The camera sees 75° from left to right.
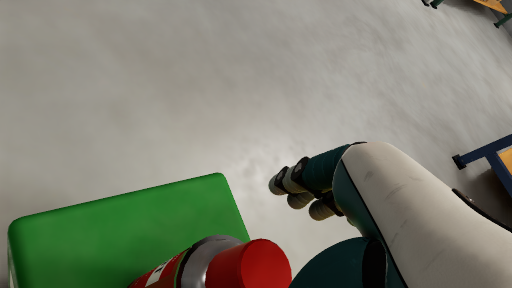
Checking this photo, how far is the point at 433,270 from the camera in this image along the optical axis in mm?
73

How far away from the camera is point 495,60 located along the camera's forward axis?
3.069 metres

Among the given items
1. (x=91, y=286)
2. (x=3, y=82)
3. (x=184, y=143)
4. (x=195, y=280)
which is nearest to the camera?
(x=195, y=280)

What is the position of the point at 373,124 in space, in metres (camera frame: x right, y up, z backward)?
(0.476, 0.079, -1.349)

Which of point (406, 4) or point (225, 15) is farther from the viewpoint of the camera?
point (406, 4)

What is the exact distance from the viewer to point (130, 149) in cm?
73.4

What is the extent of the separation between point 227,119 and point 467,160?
4.111 ft

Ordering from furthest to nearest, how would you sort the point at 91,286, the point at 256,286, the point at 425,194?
the point at 91,286 > the point at 256,286 > the point at 425,194

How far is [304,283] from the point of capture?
100mm

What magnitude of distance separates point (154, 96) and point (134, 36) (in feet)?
0.621

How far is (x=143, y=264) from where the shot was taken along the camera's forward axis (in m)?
0.337

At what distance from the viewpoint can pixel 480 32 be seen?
10.761 ft

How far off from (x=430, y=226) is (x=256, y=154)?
84.8 cm

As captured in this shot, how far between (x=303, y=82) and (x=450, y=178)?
0.843 meters

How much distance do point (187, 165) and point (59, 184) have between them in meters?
0.267

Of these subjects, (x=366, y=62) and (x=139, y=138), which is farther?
(x=366, y=62)

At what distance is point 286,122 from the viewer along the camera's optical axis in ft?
3.483

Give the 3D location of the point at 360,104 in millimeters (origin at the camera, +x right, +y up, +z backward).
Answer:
(428, 162, -1367)

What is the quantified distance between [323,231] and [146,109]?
1.880 feet

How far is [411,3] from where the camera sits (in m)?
2.445

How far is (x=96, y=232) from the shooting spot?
328mm

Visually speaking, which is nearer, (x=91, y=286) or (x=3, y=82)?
(x=91, y=286)

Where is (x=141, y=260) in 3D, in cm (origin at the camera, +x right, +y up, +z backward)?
(-11.6, -11.8, -33.8)
